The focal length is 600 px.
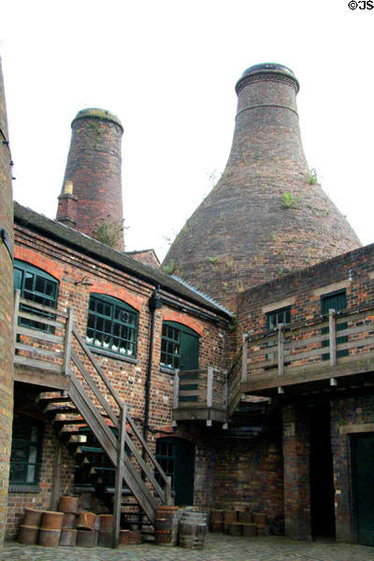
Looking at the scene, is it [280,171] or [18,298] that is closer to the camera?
[18,298]

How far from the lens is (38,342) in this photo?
499 inches

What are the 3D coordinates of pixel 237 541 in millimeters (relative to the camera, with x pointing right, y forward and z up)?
(1134, 13367, -5817)

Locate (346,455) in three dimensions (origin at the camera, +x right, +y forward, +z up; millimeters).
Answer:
(3463, 13047, -3809)

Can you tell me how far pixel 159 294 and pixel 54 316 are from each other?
3469mm

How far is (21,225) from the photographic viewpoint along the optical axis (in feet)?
41.0

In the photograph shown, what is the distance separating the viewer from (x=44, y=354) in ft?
38.2

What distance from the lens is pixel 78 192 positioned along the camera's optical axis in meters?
26.7

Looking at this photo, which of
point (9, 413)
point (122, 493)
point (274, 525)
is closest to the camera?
point (9, 413)

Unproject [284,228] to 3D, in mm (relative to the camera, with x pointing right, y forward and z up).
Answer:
(3368, 20703, 1789)

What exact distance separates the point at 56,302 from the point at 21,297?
1.48 meters

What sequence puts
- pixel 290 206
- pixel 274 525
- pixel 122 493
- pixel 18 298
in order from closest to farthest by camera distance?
pixel 18 298
pixel 122 493
pixel 274 525
pixel 290 206

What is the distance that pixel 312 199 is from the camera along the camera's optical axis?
22.3m

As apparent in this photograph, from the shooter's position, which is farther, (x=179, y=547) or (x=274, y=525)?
(x=274, y=525)

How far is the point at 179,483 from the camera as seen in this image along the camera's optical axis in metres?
15.8

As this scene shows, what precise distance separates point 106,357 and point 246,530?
5364mm

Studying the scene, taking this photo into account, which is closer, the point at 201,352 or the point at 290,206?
the point at 201,352

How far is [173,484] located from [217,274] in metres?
7.18

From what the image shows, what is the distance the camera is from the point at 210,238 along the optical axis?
21.3 metres

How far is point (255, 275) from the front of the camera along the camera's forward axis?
765 inches

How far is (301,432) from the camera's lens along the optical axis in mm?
14500

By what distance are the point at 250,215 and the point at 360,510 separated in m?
11.4

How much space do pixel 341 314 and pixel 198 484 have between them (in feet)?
21.3
